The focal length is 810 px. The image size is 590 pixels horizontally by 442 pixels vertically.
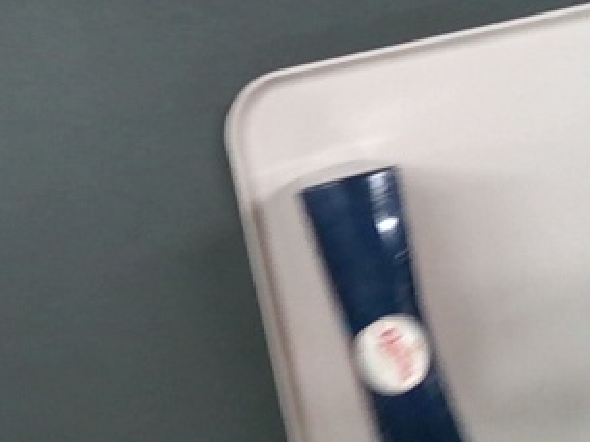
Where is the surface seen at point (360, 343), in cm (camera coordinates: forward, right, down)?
(38.6, 3.1, 5.9)

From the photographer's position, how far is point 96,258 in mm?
435

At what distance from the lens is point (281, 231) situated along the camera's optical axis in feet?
1.421

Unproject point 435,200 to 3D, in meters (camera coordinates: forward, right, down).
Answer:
(0.431, 0.074, -0.011)

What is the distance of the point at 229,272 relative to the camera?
0.437m

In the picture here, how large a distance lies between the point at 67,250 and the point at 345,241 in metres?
0.158

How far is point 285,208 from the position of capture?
1.413ft

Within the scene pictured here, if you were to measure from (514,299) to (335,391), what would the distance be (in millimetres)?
109

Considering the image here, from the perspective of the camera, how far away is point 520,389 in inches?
17.54

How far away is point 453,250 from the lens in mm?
435

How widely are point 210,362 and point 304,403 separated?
0.057 m

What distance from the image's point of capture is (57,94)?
423mm

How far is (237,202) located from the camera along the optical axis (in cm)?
43.2

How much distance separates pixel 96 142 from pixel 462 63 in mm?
196
